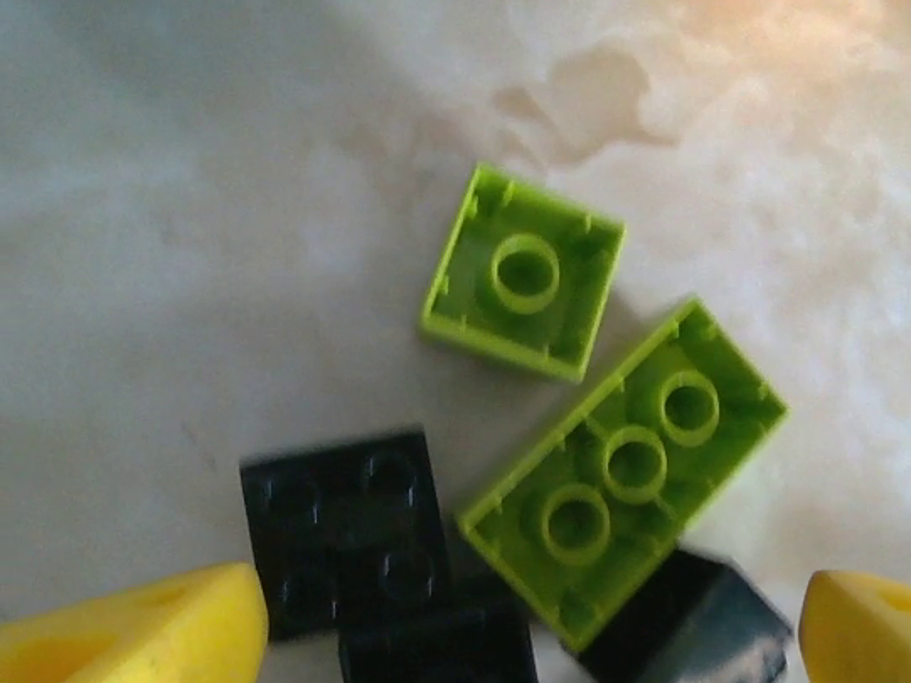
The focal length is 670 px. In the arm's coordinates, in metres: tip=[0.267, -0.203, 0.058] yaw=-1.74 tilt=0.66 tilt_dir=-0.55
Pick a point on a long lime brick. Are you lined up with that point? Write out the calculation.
Long lime brick: at (623, 465)
Spot straight below the gripper: (495, 575)
Offset right in the image: about 0.026 m
Offset up in the image: about 0.020 m
Image right, in the arm's axes = (cos(yaw), sin(yaw)) = (cos(-1.74), sin(-1.74)) = (-0.168, -0.986)
Image up, in the arm's axes = (-sin(yaw), cos(yaw)) = (0.986, -0.168)
Move = offset right * image right + offset up * image up = 0.026 * (-0.168, -0.986) + 0.020 * (0.986, -0.168) = (0.015, -0.029) m
Goal = tip + move = (0.267, -0.203) + (0.015, -0.029) = (0.282, -0.232) m
Length of the move = sqrt(0.015^2 + (-0.029)^2) = 0.033 m
Lined up (within 0.02 m)? 0.033 >= 0.02, so no
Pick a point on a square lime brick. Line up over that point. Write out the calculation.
Square lime brick: at (524, 271)
Spot straight below the gripper: (495, 575)
Offset right in the image: about 0.006 m
Offset up in the image: about 0.056 m
Image right, in the arm's axes = (cos(yaw), sin(yaw)) = (cos(-1.74), sin(-1.74)) = (-0.168, -0.986)
Image up, in the arm's axes = (-sin(yaw), cos(yaw)) = (0.986, -0.168)
Move = offset right * image right + offset up * image up = 0.006 * (-0.168, -0.986) + 0.056 * (0.986, -0.168) = (0.054, -0.015) m
Goal = tip + move = (0.267, -0.203) + (0.054, -0.015) = (0.321, -0.218) m
Length of the move = sqrt(0.054^2 + (-0.015)^2) = 0.056 m
Lined up already (within 0.02 m)? 0.056 >= 0.02, so no
